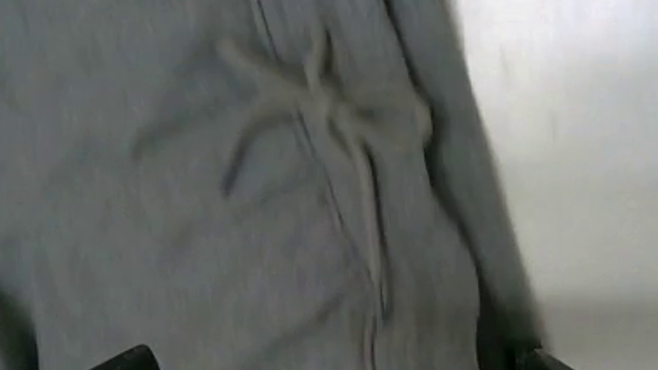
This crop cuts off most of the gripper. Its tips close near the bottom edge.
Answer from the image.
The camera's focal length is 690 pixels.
(1) How far across, left or right, is the bow located at (332,117) from the jaws?
Solution: I'd say 0.3 inches to the left.
(2) Would the bow located at (332,117) remain out ahead of the end effector after it moves 10 inches forward? Answer yes or no.
Solution: No
